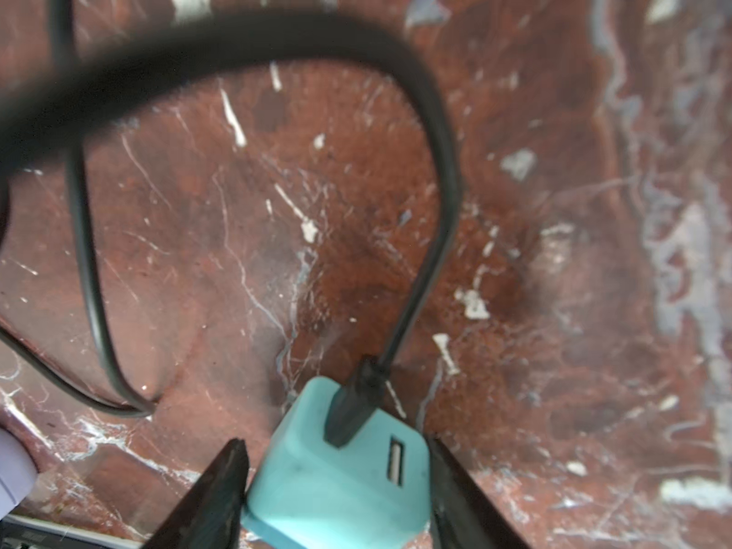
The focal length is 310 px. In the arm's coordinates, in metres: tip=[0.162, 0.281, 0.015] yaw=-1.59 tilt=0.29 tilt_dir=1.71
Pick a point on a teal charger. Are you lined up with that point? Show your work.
Teal charger: pixel (331, 490)
Going straight down, the gripper lands at: (333, 452)
Gap right in the image ≈ 0.005 m
Gap up in the image ≈ 0.012 m (measured parallel to the ground, though from here the point appears below the landing spot)
Image right, in the arm's axes = (cos(yaw), sin(yaw)) = (cos(-1.59), sin(-1.59)) = (-0.019, -1.000)
Image up, in the arm's axes = (-sin(yaw), cos(yaw)) = (1.000, -0.019)
Move = gap right × image right + gap up × image up = 0.005 × (-0.019, -1.000) + 0.012 × (1.000, -0.019) = (0.012, -0.005) m
Goal = tip + move = (0.162, 0.281) + (0.012, -0.005) = (0.174, 0.276) m
Distance to move = √(0.012² + (-0.005)²) = 0.013 m
Lined up (within 0.02 m)? 0.013 < 0.02, so yes
